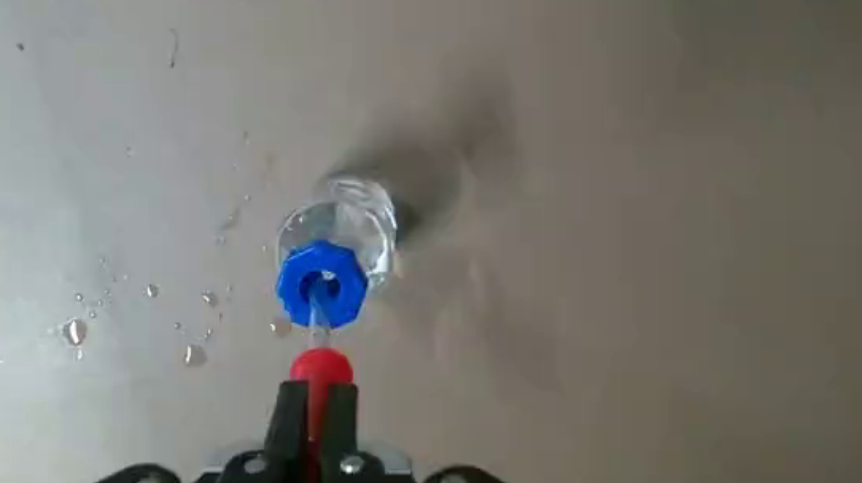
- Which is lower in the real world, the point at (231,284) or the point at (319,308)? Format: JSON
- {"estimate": "point at (231,284)"}
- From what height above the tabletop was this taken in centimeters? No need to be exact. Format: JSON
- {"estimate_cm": 33}
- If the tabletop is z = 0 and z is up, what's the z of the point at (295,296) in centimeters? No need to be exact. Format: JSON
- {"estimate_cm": 11}
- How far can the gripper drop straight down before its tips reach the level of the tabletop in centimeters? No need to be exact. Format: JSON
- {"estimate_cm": 19}
